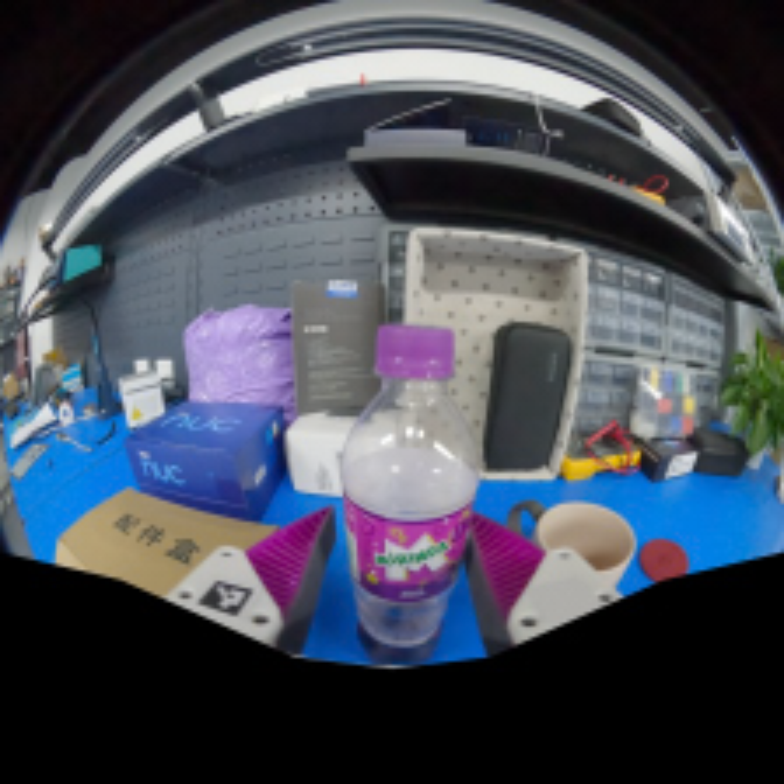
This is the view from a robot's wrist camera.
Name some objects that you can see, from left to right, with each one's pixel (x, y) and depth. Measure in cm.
- white box: [141, 397]; 54.7 cm
- blue box: [204, 456]; 27.8 cm
- purple plastic bag: [243, 355]; 43.5 cm
- white box: [313, 446]; 37.5 cm
- gray box: [337, 323]; 42.4 cm
- white box: [470, 285]; 42.8 cm
- black case: [530, 362]; 37.2 cm
- beige mug: [596, 533]; 20.9 cm

